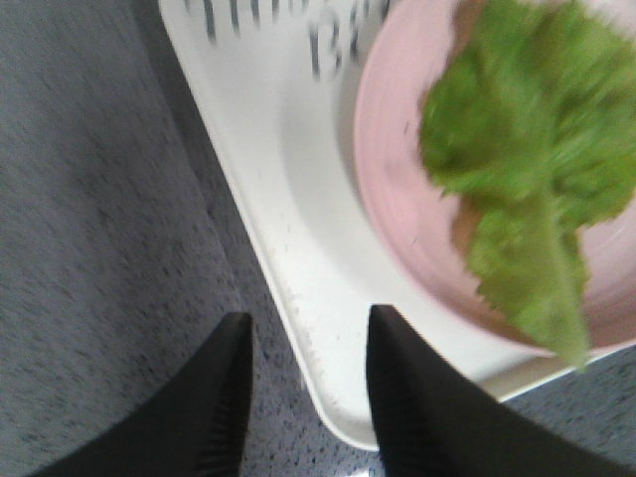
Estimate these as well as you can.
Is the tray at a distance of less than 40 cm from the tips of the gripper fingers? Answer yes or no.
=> yes
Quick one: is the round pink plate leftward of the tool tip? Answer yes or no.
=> no
